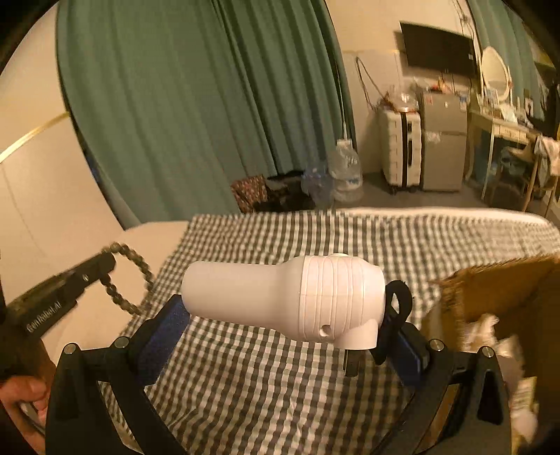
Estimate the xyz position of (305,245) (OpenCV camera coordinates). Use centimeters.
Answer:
(5.0, 2.0, 41.5)

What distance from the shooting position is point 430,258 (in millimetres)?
314

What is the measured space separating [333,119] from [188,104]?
49.20 inches

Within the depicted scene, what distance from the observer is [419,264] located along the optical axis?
31.6 centimetres

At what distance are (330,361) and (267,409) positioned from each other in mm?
109

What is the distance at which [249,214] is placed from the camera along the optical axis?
521 millimetres

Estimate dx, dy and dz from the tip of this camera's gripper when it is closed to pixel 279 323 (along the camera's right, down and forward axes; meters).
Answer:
(-0.001, 0.002, -0.040)

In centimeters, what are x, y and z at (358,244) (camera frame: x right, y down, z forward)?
(14.8, 1.9, 38.7)

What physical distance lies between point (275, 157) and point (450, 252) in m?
1.971

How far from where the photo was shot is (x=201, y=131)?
1.171 metres

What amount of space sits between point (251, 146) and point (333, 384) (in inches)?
76.90

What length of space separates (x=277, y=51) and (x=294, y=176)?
126.7cm

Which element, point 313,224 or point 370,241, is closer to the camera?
point 370,241

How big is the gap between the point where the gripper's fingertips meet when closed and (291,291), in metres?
0.045

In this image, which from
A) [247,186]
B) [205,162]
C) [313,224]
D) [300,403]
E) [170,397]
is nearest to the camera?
[300,403]

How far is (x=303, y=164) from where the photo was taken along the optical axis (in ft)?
6.798

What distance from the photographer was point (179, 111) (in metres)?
0.987

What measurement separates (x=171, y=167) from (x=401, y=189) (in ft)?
5.282

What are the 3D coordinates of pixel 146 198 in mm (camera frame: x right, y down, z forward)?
(-625, -172, 870)

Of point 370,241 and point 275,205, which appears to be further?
point 275,205

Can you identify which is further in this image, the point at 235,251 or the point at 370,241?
the point at 235,251

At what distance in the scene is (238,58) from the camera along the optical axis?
144.4 centimetres

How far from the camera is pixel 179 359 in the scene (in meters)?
0.300

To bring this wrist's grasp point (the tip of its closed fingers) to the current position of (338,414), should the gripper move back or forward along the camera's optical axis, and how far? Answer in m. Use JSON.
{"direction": "forward", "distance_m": 0.063}

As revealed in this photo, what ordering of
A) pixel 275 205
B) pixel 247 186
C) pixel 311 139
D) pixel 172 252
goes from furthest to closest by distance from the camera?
1. pixel 311 139
2. pixel 247 186
3. pixel 275 205
4. pixel 172 252

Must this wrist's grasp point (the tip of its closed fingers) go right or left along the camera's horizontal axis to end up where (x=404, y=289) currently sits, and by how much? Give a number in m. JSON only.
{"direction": "right", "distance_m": 0.054}

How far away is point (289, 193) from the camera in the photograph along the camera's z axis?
5.703 feet
